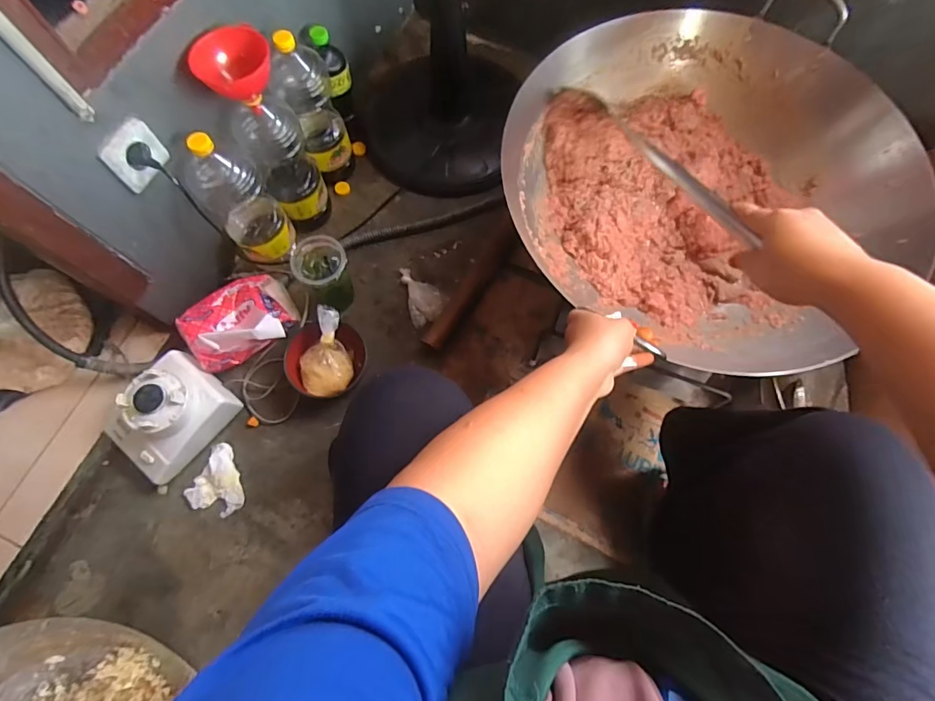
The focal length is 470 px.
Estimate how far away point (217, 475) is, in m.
0.80
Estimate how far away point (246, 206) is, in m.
0.75
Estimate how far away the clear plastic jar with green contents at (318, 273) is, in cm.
85.8
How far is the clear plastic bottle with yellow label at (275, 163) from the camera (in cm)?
86.3
